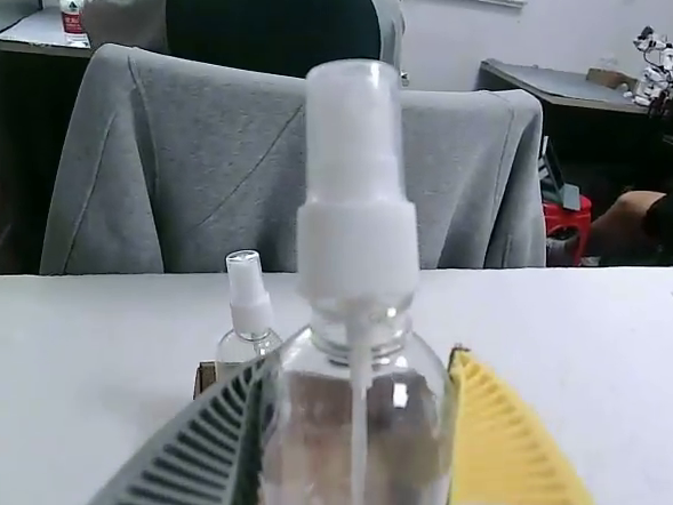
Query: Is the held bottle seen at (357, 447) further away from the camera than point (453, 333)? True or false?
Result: false
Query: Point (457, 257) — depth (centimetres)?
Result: 62.9
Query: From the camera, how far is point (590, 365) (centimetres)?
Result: 44.7
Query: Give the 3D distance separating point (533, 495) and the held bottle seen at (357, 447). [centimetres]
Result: 3.2
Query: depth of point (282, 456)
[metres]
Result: 0.102
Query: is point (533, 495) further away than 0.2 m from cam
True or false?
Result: false
